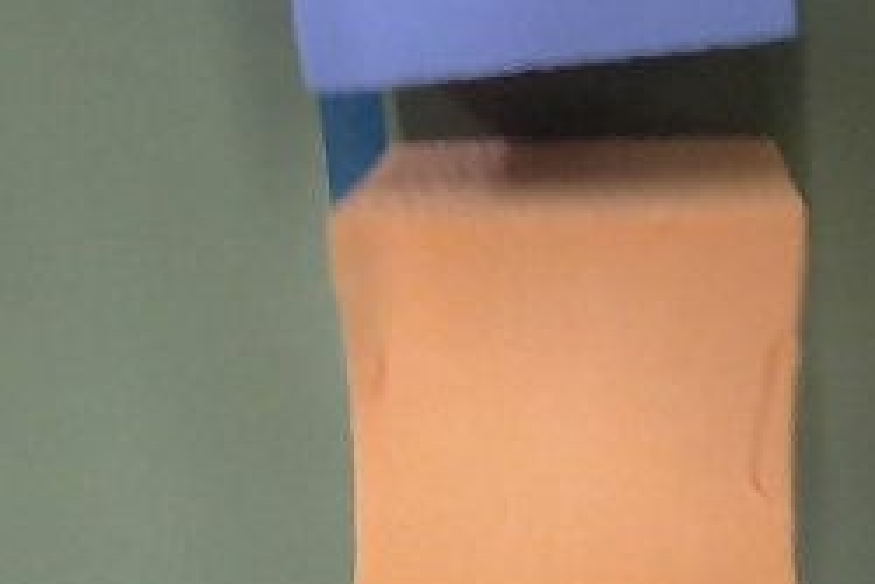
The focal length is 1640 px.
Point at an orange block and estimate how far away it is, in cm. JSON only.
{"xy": [572, 316], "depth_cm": 20.4}
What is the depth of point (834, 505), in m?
0.270
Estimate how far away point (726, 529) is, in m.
0.208
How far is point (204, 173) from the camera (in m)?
0.260
